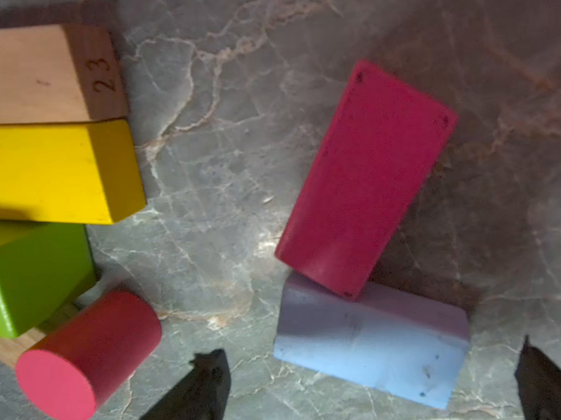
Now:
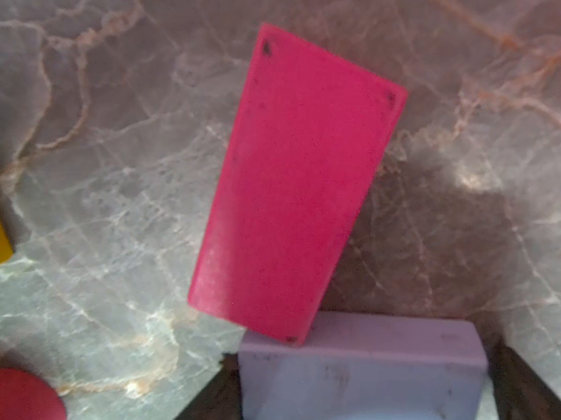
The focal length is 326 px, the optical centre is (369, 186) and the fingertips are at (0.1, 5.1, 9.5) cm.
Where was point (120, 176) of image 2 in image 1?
[231, 156]
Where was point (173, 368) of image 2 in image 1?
[246, 309]
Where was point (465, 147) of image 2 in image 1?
[498, 162]
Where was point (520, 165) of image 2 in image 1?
[543, 181]
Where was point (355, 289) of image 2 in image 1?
[396, 266]
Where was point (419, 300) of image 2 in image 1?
[448, 282]
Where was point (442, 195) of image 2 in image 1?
[476, 198]
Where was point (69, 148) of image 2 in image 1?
[198, 131]
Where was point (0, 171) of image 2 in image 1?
[147, 143]
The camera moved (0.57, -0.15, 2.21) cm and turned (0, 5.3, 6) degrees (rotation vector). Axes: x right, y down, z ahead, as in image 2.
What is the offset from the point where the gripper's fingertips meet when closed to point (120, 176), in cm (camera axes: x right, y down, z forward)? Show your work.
Match in image 1: (231, 156)
Lens distortion: small
Corrected for the turn = (231, 156) rotated by (0, -5.3, -6) degrees = (191, 172)
Disparity in x = 191 - 120 = 71 px
Pixels from centre = 191 - 369 = -178 px
Depth = (focal length · move right - pixels from centre · move ahead) / disparity = (326 · 0.57 - (-178) · 2.21) / 71 = (185.82 - (-393.38)) / 71 = 579.2 / 71 = 8.2 cm
Right of the camera = (x - centre x) · depth / focal length = (120 - 369) · 8.2 / 326 = -6.3 cm
Down from the camera = (y - centre y) · depth / focal length = (176 - 186) · 8.2 / 326 = -0.3 cm
Offset = (right, down, depth) - fingertips = (-6.3, -0.3, 8.2) - (0.1, 5.1, 9.5) = (-6.4, -5.4, -1.3) cm
Between the fingers? no
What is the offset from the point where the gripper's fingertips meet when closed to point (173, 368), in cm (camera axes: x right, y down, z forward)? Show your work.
Match in image 1: (246, 309)
Lens distortion: small
Corrected for the turn = (246, 309) rotated by (0, -5.3, -6) degrees = (225, 328)
Disparity in x = 225 - 173 = 52 px
Pixels from centre = 225 - 369 = -144 px
Depth = (focal length · move right - pixels from centre · move ahead) / disparity = (326 · 0.57 - (-144) · 2.21) / 52 = (185.82 - (-318.24)) / 52 = 504.06 / 52 = 9.7 cm
Right of the camera ≈ -5.9 cm
Down from the camera ≈ 5.1 cm
Offset = (right, down, depth) - fingertips = (-5.9, 5.1, 9.7) - (0.1, 5.1, 9.5) = (-6.0, 0.0, 0.2) cm
Between the fingers? no
